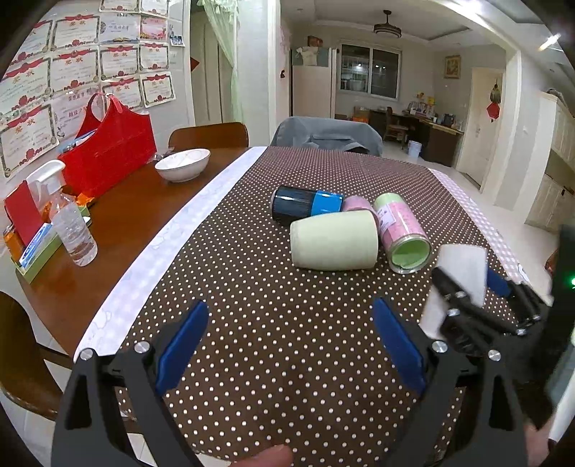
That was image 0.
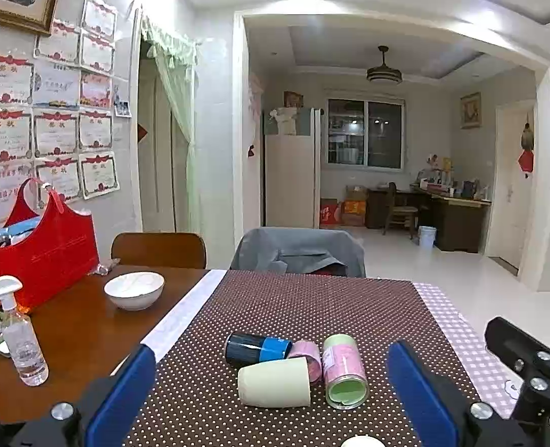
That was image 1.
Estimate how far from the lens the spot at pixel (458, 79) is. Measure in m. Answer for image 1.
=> 3.83 metres
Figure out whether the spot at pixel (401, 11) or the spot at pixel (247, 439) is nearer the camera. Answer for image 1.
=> the spot at pixel (247, 439)
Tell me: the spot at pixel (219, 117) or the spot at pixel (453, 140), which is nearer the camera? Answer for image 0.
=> the spot at pixel (219, 117)
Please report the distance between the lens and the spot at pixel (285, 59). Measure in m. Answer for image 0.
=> 2.31 metres
